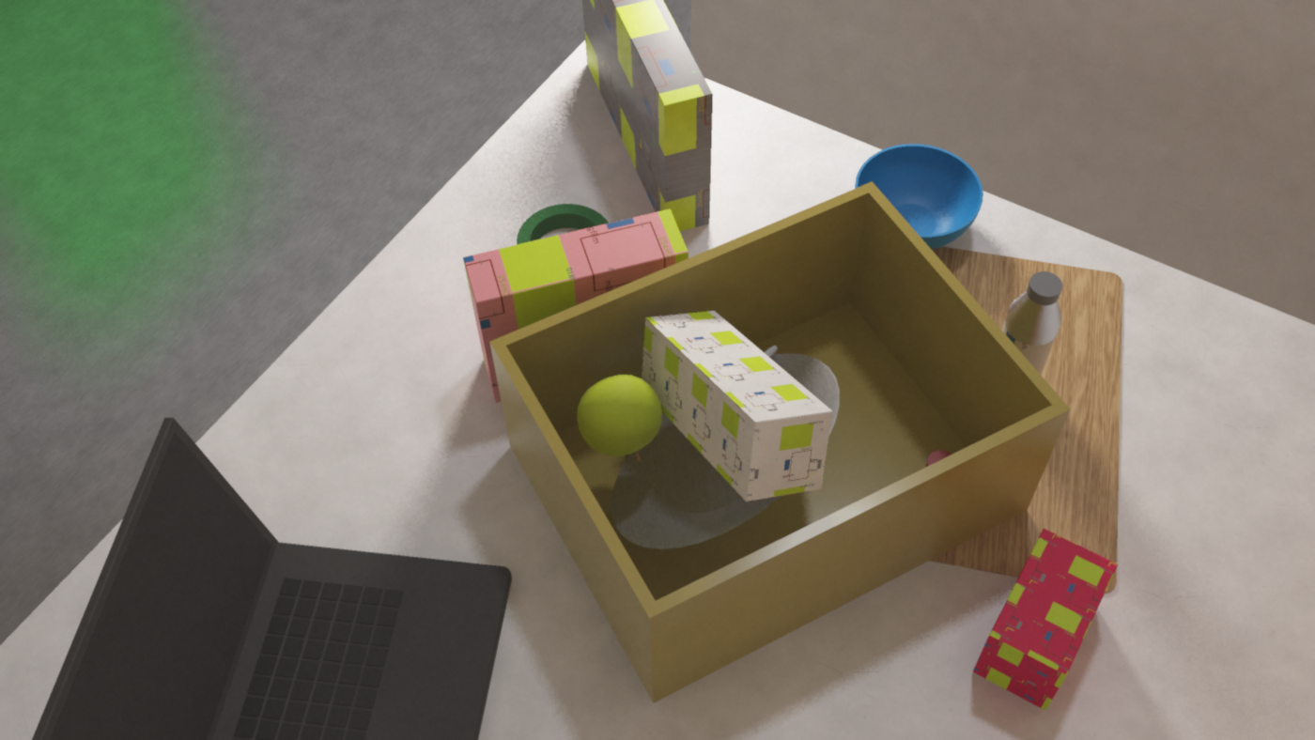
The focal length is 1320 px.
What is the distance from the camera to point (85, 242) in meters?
2.714

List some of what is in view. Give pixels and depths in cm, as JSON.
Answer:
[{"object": "box", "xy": [736, 405], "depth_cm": 104.2}]

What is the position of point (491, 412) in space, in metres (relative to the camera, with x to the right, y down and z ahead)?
(-0.166, 0.043, 1.322)

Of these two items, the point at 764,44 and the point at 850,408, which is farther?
the point at 764,44

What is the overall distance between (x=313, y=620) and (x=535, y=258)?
1.259ft

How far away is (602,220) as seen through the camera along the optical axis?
1.439 metres

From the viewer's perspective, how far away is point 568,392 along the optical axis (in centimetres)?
125.7

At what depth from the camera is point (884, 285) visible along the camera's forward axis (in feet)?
4.280

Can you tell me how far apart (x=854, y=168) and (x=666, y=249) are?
0.374 metres

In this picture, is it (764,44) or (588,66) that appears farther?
(764,44)

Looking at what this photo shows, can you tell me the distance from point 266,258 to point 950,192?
1.658 m

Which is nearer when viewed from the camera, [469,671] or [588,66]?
[469,671]

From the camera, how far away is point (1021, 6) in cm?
160.4

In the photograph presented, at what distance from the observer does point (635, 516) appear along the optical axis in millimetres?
1192

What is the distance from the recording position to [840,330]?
1370 millimetres

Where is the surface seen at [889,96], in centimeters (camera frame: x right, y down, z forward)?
(32.1, -37.9, 182.4)

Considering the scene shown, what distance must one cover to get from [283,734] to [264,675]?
0.059m

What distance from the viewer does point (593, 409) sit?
114.3cm
